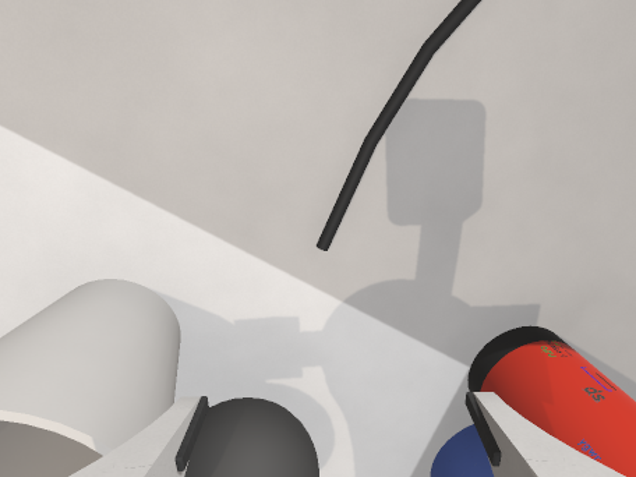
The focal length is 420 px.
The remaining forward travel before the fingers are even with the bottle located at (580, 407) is 44 millimetres.
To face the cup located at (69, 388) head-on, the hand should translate 71 millimetres left and 7 millimetres up.
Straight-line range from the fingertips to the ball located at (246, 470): 74 millimetres.
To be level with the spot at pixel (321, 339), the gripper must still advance 90 millimetres.
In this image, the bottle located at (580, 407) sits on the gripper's right.
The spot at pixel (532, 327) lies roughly 156 millimetres from the fingertips.
